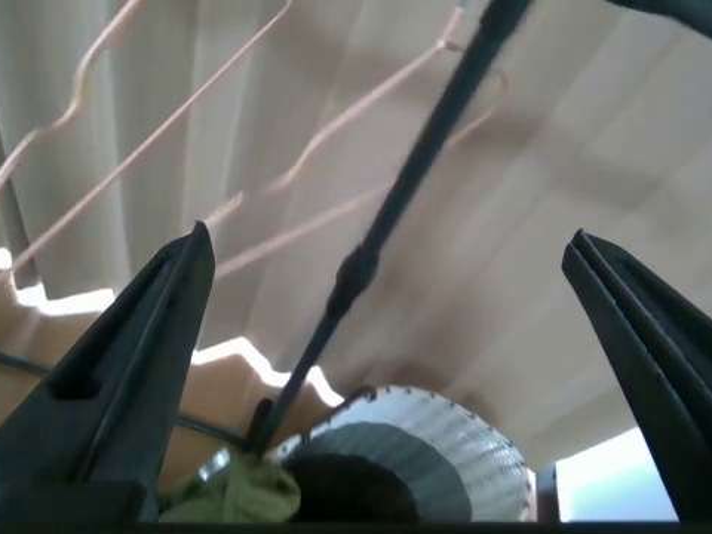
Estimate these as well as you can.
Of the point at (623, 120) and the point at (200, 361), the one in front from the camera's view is the point at (623, 120).
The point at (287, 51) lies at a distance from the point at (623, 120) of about 45.1 centimetres.
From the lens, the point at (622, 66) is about 59.3 centimetres away.
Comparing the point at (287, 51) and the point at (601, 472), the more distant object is the point at (601, 472).
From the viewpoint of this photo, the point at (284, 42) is 59.1 centimetres away.
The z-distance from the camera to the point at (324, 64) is 60.6 centimetres.
